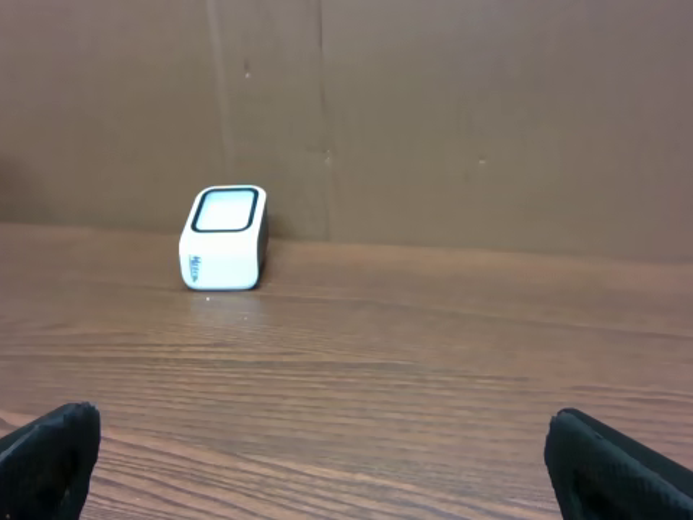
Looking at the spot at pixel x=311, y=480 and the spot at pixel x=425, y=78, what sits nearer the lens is the spot at pixel x=311, y=480.
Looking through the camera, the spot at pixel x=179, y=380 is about 39 centimeters away.
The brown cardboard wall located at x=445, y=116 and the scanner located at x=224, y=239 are 29 centimeters apart.
